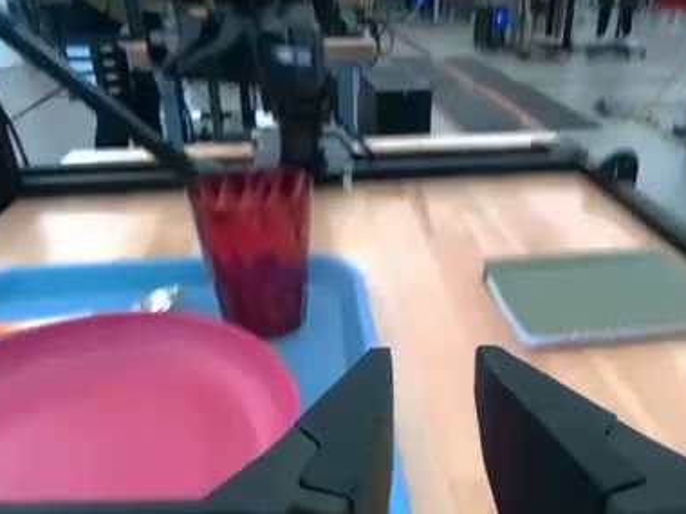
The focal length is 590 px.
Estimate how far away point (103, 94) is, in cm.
67.5
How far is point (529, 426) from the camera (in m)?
0.08
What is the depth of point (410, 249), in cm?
58.6
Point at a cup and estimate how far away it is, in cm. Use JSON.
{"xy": [248, 202], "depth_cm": 42.4}
